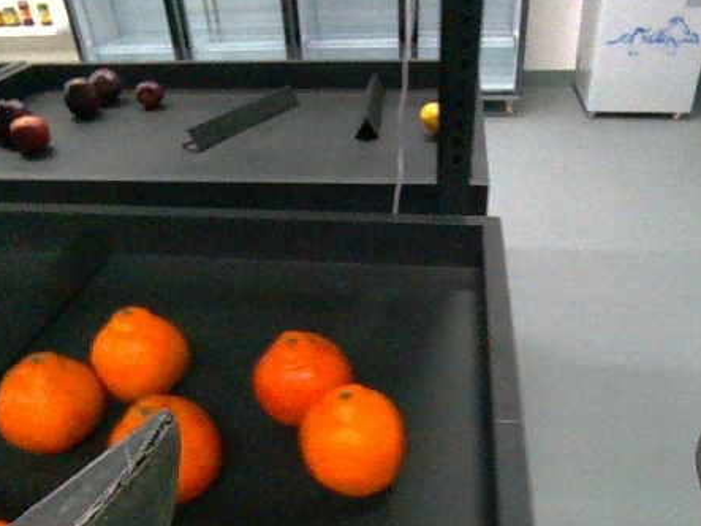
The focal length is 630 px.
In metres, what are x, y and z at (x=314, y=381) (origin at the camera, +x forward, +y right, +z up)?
(0.594, -0.034, -0.112)

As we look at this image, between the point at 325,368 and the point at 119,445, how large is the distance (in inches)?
20.60

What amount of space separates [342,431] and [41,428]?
0.938 ft

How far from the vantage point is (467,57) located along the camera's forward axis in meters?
0.808

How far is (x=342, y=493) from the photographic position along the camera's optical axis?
559 mm

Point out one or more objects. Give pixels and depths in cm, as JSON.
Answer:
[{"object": "post", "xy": [462, 49], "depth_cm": 80.2}]

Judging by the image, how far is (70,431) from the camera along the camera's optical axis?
1.967ft

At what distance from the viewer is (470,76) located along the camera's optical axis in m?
0.821

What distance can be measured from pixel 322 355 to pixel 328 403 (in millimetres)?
73

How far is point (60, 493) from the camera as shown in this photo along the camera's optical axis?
0.079 m

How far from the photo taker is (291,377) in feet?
1.953

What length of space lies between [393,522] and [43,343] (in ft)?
1.653

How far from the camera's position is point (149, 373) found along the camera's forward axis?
0.648 metres

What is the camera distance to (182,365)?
688 mm

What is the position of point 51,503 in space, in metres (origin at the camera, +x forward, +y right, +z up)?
(0.077, -0.036, -0.029)
